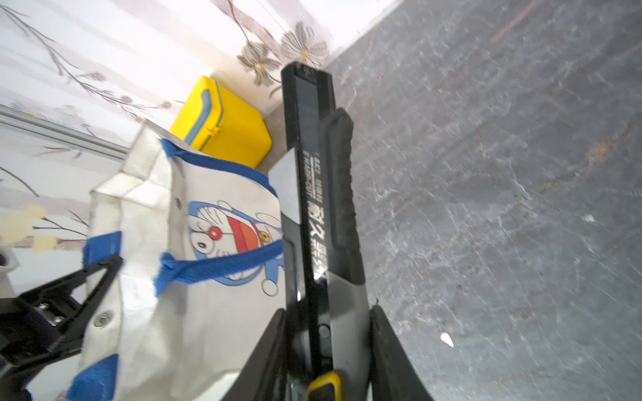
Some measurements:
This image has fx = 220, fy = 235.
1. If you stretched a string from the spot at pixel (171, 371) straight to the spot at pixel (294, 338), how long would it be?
About 141 millimetres, straight-line.
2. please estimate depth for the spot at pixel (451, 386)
Its depth is about 223 millimetres.
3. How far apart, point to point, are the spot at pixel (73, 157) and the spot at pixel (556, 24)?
995 millimetres or so.
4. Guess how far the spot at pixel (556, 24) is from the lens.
Roughly 246 millimetres from the viewpoint.
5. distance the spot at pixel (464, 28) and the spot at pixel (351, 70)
Roughly 185 millimetres in a straight line.
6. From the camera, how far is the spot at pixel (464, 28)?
Looks like 309 millimetres.
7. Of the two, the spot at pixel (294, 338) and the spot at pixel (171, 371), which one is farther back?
The spot at pixel (171, 371) is further away.
